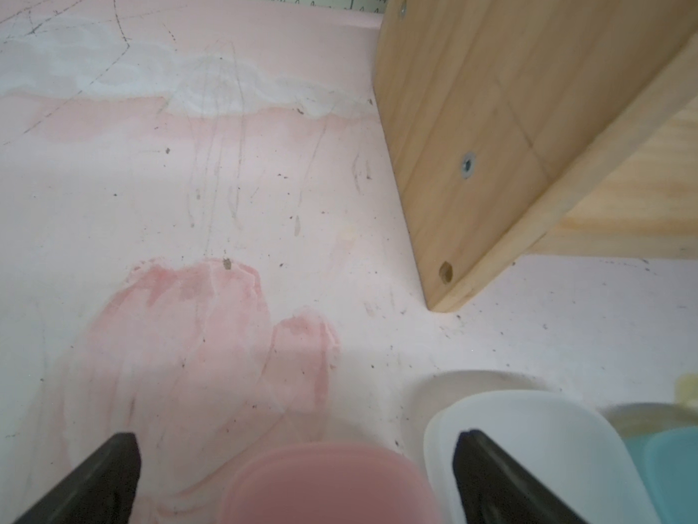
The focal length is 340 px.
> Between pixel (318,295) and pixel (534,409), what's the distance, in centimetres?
10.0 cm
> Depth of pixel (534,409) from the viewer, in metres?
0.151 m
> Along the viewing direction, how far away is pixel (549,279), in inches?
8.2 in
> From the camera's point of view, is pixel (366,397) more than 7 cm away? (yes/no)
yes
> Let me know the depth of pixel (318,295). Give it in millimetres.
168 mm
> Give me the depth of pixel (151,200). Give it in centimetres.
17.2 cm
